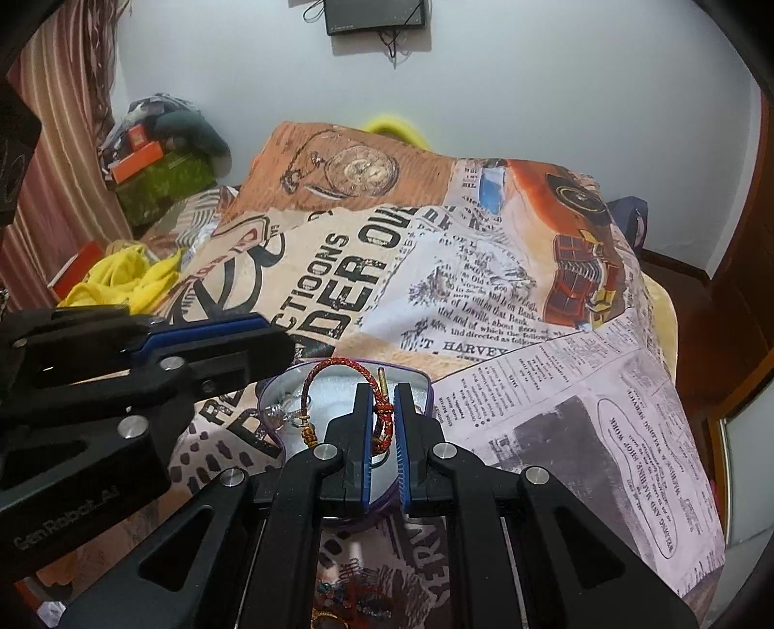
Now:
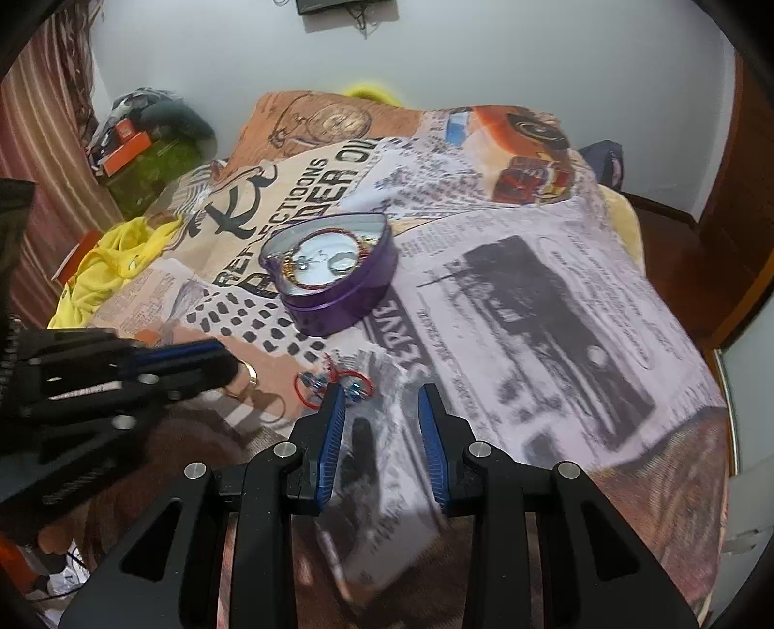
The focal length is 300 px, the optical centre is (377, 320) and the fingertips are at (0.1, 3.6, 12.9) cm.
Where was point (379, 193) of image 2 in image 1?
[415, 310]
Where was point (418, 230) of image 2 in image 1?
[460, 378]
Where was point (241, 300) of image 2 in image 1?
[235, 453]
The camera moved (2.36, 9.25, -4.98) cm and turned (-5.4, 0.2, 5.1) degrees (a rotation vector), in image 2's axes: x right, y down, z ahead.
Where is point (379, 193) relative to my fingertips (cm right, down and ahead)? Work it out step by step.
Match in image 1: (415, 310)
Lens distortion: too large to triangulate
Depth by eye ≈ 27.3 cm
Right of the camera ≈ 0.2 cm
Down from the camera ≈ -12.3 cm
Offset = (right, down, depth) - fingertips = (0.2, -12.3, 27.3) - (0.1, 3.6, 12.9) = (0.1, -15.9, 14.4) cm
Is that point where the fingertips would close? no
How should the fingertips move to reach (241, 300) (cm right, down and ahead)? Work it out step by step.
Match in image 1: (235, 453)
Lens distortion: too large to triangulate
Depth by eye ≈ 22.0 cm
Right of the camera ≈ -10.7 cm
Down from the camera ≈ -1.6 cm
Offset = (right, down, depth) - fingertips = (-10.7, -1.6, 22.0) - (0.1, 3.6, 12.9) = (-10.8, -5.2, 9.1) cm
Is that point where the fingertips would close? no
